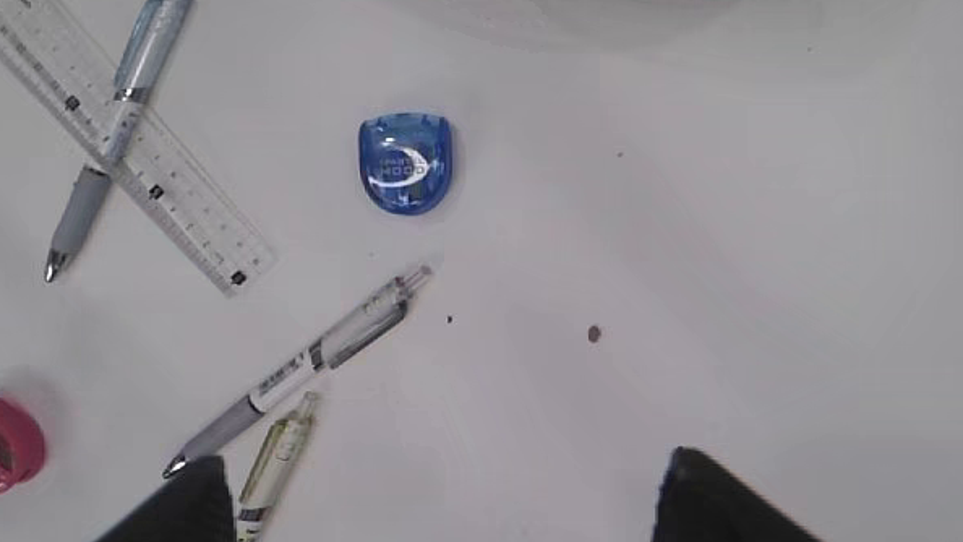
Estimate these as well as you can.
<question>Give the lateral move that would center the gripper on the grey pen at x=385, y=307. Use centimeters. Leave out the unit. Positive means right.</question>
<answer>-1.9</answer>
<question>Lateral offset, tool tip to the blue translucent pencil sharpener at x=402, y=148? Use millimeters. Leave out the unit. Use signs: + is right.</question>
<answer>-11</answer>
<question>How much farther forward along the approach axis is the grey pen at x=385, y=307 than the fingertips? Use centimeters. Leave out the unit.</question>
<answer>20.3</answer>
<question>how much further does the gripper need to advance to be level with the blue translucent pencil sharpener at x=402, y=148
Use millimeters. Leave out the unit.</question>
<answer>213</answer>
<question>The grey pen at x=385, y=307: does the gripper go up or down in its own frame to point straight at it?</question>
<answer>down</answer>
